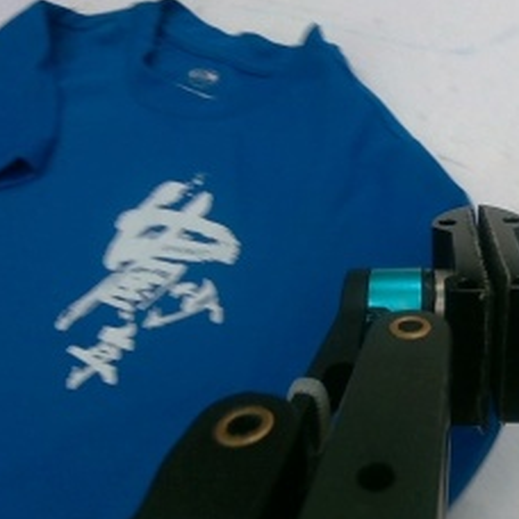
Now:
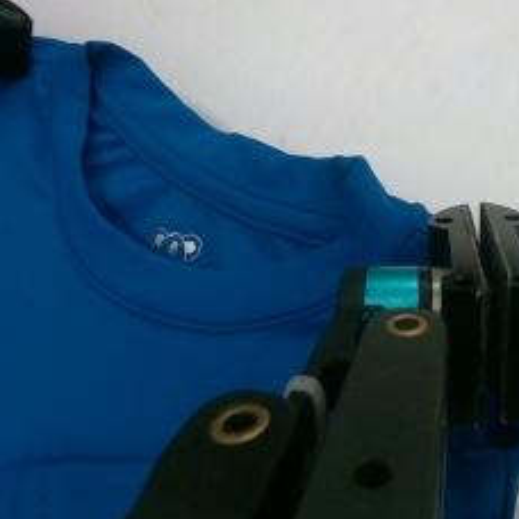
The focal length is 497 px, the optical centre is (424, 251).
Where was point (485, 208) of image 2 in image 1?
on the gripper
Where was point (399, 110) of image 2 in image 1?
out of view
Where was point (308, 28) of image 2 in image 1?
out of view
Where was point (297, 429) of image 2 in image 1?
on the gripper
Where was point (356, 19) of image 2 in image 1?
out of view
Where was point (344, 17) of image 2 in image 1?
out of view
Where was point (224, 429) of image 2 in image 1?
on the gripper
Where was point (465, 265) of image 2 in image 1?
on the gripper
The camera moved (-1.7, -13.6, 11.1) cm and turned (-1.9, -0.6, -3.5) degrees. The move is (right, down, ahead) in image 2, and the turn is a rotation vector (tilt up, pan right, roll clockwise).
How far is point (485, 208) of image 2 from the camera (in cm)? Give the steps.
Same point in image 1: it moves with the camera, so can't triangulate
Depth by eye ≈ 11.9 cm
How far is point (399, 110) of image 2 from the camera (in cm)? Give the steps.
Same point in image 1: out of view, so can't triangulate
Depth by eye ≈ 19.1 cm
